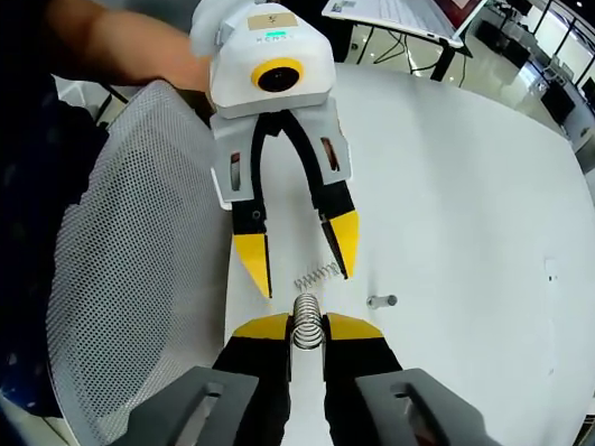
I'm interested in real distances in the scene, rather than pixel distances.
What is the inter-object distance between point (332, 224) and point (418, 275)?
7.28 inches

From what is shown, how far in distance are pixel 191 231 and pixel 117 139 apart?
0.14 metres

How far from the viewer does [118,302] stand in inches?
6.73

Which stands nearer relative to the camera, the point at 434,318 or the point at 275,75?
the point at 275,75

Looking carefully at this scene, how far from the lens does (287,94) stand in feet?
0.43

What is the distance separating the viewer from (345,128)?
357 mm

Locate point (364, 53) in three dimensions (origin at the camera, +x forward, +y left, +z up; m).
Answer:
(1.616, -0.583, 1.462)

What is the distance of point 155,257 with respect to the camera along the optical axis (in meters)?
0.22

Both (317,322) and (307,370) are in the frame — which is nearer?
(317,322)

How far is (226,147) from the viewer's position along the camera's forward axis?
0.494 feet

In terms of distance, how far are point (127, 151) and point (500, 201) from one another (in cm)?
55.1

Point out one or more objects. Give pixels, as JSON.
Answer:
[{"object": "thin wire spring", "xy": [307, 323]}, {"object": "mesh chair", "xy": [135, 262]}]

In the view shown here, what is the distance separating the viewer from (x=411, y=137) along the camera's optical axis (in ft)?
1.17

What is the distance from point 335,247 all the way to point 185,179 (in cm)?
19.4

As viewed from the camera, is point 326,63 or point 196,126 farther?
point 196,126

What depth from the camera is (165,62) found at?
0.553 ft

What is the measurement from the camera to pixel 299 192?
0.31m

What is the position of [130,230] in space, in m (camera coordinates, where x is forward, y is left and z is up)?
(0.190, 0.162, -0.009)
